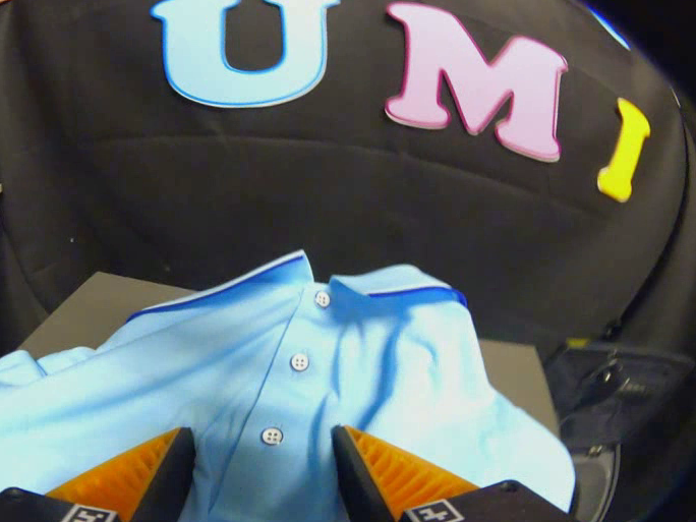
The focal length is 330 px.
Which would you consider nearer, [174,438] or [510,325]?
[174,438]

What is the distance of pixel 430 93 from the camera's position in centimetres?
51.2

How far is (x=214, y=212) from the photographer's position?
0.62m

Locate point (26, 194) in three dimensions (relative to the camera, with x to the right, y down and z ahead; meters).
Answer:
(-0.714, -0.216, 0.492)

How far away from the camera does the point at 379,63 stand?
18.98 inches

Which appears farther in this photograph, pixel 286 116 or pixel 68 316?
pixel 286 116

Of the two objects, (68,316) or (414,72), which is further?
(414,72)

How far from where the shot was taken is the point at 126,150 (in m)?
0.52

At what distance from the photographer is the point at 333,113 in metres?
0.53

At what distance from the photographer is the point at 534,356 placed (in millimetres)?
224

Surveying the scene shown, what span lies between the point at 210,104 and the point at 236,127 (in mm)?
71

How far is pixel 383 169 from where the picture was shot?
59.5cm

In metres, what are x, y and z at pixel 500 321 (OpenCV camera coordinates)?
(0.410, 0.163, 0.807)

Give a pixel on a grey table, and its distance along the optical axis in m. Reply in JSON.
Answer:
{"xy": [94, 309], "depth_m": 0.207}

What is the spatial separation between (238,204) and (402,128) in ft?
1.15

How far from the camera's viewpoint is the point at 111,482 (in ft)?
0.21

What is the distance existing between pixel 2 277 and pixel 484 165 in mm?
1132

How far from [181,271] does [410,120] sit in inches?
24.18
